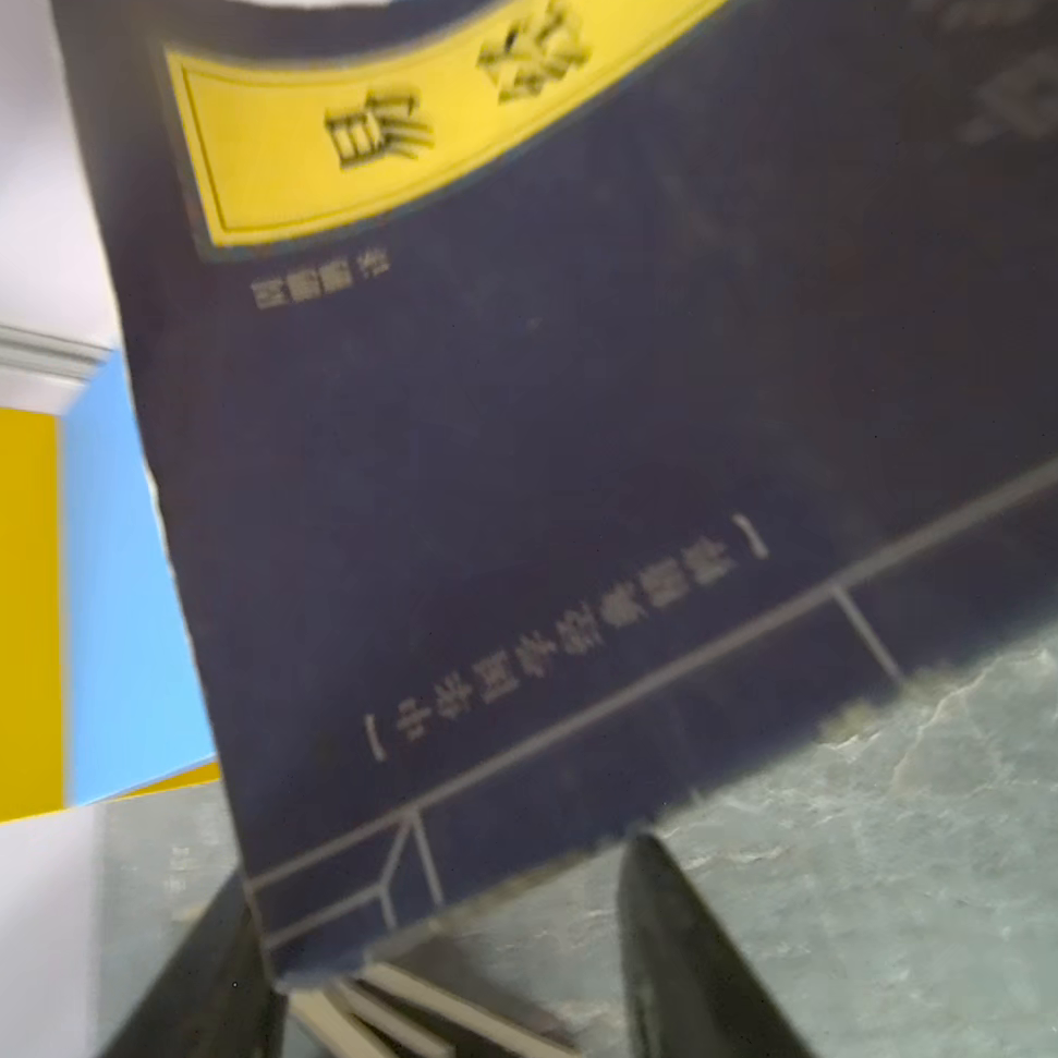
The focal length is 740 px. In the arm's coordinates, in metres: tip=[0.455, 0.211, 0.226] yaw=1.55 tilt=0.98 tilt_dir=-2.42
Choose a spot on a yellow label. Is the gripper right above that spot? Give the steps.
Yellow label: at (325, 143)
Spot straight below the gripper: (444, 878)
Error right in the picture ≈ -0.029 m
Error up in the picture ≈ 0.110 m
Picture right, in the arm's axes = (cos(yaw), sin(yaw)) = (cos(1.55), sin(1.55)) = (0.021, 1.000)
Picture up, in the arm's axes = (-sin(yaw), cos(yaw)) = (-1.000, 0.021)
Move = error right × picture right + error up × picture up = -0.029 × (0.021, 1.000) + 0.110 × (-1.000, 0.021) = (-0.111, -0.027) m
New position = tip + move = (0.455, 0.211) + (-0.111, -0.027) = (0.344, 0.184) m
Distance to move = √((-0.111)² + (-0.027)²) = 0.114 m
Lined up (within 0.02 m)? 0.114 ≥ 0.02, so no
